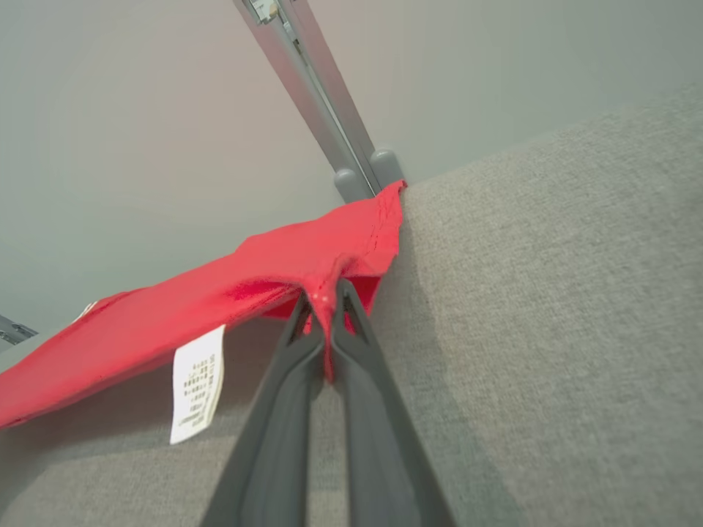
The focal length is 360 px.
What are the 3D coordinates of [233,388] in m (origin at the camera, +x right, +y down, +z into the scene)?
(-0.068, 0.072, 0.201)

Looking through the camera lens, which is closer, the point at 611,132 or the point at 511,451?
the point at 511,451

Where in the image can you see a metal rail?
(310, 94)

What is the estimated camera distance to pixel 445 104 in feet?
1.71

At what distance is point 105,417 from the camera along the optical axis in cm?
23.2

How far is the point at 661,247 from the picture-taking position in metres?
0.16

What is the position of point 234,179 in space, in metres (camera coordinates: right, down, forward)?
(-0.196, -0.140, 0.589)

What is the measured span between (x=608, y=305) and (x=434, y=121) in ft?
1.47

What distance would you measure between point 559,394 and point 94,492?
0.810 ft

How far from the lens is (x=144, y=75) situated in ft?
1.52

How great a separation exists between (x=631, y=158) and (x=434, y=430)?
179 millimetres

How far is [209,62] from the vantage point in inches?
18.16

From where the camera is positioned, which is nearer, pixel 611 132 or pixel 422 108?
pixel 611 132

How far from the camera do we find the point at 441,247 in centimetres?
21.4

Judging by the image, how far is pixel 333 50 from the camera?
46.5 centimetres

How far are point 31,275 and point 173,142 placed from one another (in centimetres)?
53.8

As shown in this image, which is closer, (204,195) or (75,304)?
(204,195)

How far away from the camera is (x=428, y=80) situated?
0.50 metres
